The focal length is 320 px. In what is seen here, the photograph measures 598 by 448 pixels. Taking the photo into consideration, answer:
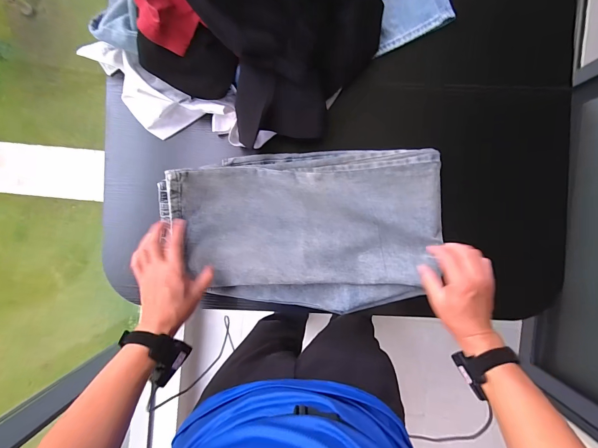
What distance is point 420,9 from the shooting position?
2.031ft

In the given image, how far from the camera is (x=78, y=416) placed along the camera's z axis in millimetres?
357

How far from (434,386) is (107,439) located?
1383 millimetres

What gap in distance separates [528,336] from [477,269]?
1.199 meters

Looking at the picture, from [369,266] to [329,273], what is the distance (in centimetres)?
7.9

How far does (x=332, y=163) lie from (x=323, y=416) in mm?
410

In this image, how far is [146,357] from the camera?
0.436 m

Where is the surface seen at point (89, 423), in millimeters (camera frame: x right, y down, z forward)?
(-231, 220, 354)

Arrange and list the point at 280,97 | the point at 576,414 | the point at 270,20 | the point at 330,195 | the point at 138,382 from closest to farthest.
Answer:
the point at 138,382
the point at 270,20
the point at 280,97
the point at 330,195
the point at 576,414

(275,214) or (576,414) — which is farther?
(576,414)

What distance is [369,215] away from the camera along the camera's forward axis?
600mm

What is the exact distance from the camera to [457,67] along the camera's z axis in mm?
729

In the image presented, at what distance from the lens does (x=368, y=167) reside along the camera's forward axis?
1.973 feet

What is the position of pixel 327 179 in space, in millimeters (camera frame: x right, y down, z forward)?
(54, -83, 602)

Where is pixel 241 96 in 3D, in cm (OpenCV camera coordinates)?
(-9.3, -21.0, 52.7)

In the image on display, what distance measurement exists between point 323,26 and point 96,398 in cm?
61.0

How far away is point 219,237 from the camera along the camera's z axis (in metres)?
0.606

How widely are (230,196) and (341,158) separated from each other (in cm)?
22.1

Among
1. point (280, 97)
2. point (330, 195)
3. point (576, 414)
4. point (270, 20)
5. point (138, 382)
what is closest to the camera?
point (138, 382)

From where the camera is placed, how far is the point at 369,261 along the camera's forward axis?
0.613 metres

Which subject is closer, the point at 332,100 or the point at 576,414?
the point at 332,100

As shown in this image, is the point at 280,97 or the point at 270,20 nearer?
the point at 270,20

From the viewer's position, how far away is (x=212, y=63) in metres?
0.506
